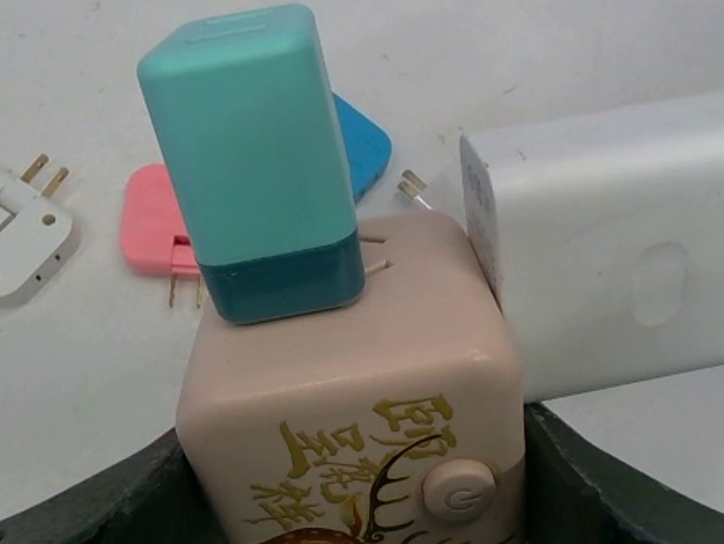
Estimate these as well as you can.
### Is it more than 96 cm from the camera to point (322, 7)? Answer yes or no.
No

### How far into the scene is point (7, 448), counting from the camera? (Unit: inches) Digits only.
11.2

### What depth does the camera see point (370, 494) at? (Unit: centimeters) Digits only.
10.6

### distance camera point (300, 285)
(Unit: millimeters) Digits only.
106

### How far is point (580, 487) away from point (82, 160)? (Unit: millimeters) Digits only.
320

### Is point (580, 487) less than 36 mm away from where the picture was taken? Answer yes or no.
No

